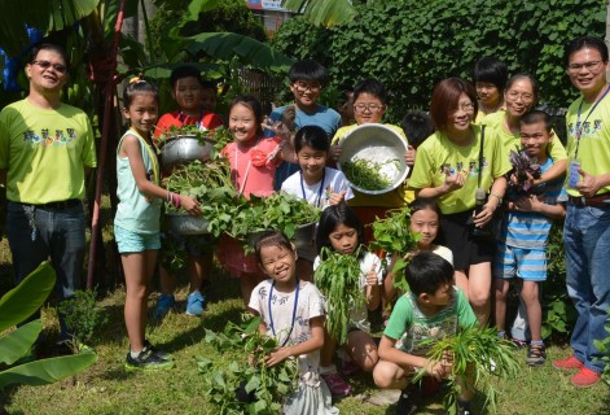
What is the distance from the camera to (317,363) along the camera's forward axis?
4201 millimetres

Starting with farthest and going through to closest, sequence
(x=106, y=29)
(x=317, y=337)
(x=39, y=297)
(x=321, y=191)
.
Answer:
(x=106, y=29), (x=321, y=191), (x=317, y=337), (x=39, y=297)

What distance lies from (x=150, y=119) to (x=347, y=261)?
65.6 inches

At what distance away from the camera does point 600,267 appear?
4471mm

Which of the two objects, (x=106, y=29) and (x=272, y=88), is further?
(x=272, y=88)

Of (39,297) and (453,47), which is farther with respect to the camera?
(453,47)

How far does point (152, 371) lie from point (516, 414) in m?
2.31

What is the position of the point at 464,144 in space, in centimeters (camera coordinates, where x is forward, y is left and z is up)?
(492, -106, 42)

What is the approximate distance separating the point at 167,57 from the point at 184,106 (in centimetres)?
153

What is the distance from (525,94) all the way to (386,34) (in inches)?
211

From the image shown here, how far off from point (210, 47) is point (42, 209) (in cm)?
348

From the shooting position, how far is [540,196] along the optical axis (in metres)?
5.02

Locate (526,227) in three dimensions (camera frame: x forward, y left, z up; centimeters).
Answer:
(504, -151, -14)

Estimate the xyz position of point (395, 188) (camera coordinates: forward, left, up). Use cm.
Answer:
(503, -62, 13)

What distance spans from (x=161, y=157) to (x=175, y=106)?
2.06m

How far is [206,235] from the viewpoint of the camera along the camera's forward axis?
5.50 metres

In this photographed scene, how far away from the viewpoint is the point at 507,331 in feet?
18.0

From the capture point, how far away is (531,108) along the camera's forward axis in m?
5.17

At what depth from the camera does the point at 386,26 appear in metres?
10.1

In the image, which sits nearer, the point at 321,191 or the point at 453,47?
the point at 321,191

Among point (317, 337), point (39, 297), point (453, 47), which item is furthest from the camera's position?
point (453, 47)

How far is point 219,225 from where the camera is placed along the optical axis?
181 inches

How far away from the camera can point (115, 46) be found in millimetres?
6176
